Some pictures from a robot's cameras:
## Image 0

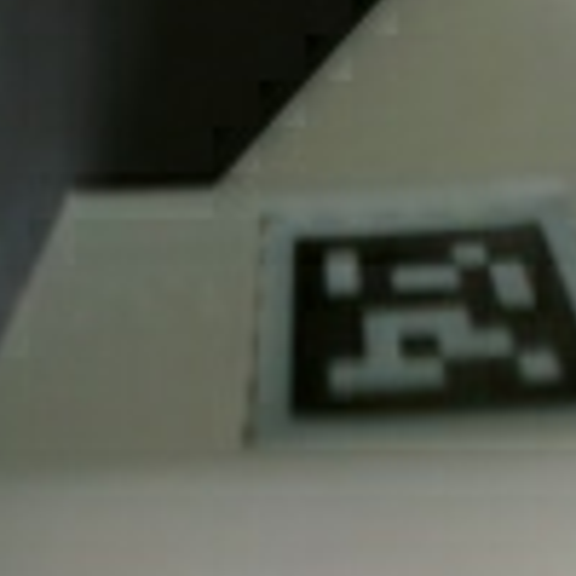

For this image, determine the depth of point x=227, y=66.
21.0 cm

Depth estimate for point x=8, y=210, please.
21.6 cm

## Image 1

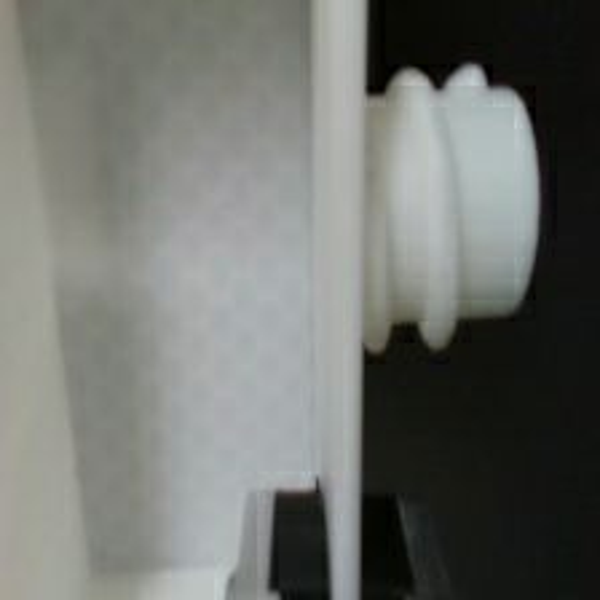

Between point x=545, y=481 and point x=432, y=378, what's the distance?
3.7 cm

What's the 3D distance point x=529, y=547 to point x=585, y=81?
7.0 cm

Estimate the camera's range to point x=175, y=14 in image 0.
20.8 cm

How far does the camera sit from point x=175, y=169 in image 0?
21.5 cm

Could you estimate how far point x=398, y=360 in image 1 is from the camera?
10.6 cm

